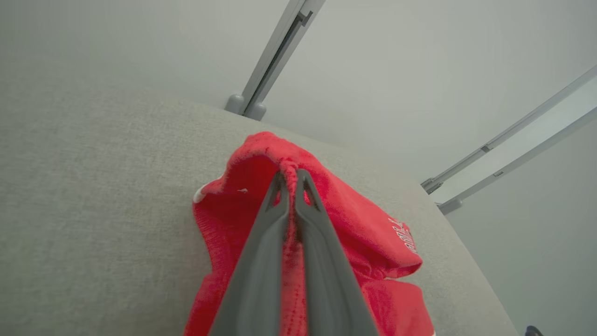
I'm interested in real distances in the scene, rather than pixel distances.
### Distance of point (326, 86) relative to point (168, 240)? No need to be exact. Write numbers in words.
twenty-three inches

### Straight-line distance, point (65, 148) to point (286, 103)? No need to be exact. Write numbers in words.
twenty-one inches

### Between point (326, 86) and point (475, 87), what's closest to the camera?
point (326, 86)

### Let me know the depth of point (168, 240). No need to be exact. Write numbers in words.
seven inches

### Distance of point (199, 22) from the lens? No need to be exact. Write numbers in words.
eighteen inches

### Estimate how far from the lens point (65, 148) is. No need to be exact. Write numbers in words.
seven inches

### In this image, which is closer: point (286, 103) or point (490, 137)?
point (286, 103)

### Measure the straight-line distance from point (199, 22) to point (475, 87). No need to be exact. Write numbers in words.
thirty-four inches

